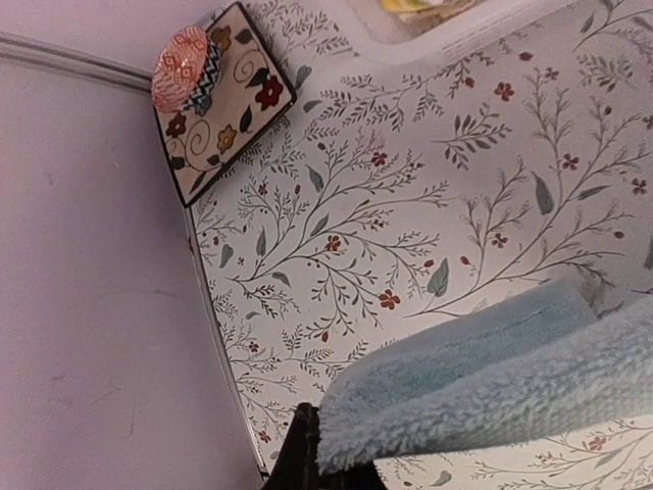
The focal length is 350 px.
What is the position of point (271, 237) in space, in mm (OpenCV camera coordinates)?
(-56, -3, 373)

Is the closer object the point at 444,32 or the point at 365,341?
the point at 444,32

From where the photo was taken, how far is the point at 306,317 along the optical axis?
13.81 inches

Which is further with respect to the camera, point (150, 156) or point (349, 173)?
point (150, 156)

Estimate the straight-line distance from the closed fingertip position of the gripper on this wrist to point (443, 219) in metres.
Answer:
0.220

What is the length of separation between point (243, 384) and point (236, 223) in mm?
201

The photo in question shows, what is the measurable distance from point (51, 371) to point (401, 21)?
1.666 feet

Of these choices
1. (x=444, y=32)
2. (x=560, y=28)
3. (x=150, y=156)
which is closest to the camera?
(x=444, y=32)

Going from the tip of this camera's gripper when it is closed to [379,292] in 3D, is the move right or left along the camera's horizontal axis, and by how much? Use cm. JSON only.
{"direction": "right", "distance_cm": 5.0}

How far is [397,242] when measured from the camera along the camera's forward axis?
29.9cm

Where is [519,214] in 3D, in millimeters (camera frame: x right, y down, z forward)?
(154, -20, 244)

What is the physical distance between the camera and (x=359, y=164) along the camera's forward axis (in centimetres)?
31.7

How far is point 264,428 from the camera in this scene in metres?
0.388

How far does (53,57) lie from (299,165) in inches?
16.27

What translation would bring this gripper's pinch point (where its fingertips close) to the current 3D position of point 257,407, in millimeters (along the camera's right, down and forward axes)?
(-82, 156, 298)

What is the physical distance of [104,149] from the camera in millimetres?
431

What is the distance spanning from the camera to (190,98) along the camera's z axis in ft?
1.177

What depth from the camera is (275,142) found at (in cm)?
36.9

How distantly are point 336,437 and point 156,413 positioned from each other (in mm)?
417

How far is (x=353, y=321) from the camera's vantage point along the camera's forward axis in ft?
1.059

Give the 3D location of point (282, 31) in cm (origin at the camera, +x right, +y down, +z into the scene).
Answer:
(-5.0, -25.1, 36.5)

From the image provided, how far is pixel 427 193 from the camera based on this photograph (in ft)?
0.933

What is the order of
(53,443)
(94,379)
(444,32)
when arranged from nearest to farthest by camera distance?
(444,32) → (53,443) → (94,379)

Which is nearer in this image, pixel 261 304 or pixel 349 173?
pixel 349 173

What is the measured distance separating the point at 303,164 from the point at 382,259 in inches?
4.97

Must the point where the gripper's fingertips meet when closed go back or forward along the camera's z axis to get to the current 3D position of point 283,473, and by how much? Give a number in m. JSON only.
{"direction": "back", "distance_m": 0.034}

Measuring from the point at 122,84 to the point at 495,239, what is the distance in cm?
57.8
